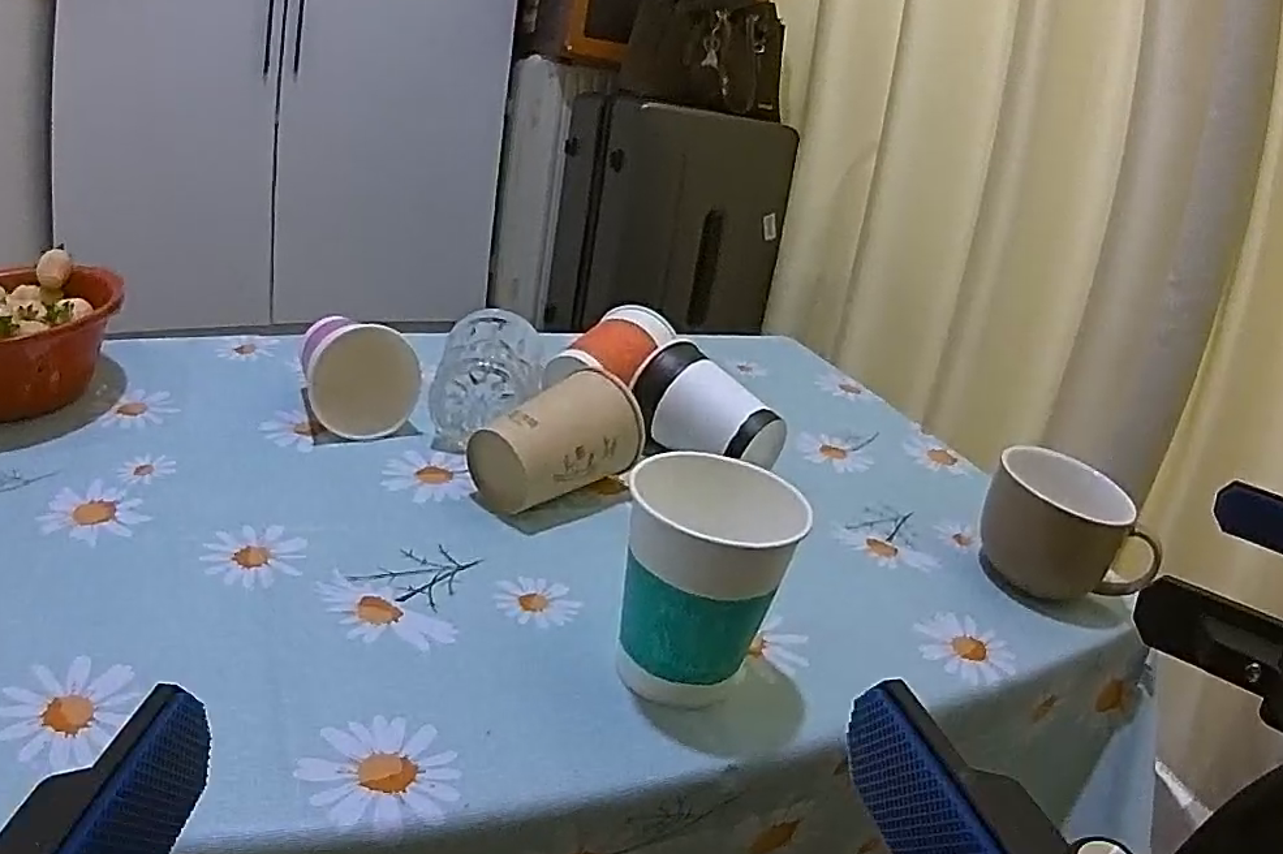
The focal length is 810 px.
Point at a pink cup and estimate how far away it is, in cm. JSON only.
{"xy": [357, 374], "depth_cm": 50.2}
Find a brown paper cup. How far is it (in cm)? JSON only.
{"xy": [556, 444], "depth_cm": 44.2}
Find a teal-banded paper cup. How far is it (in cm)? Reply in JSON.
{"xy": [706, 581], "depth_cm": 29.4}
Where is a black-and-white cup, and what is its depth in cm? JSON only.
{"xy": [713, 404], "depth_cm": 50.5}
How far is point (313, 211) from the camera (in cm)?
167.5
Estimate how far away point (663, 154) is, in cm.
132.4
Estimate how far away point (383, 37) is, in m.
1.532
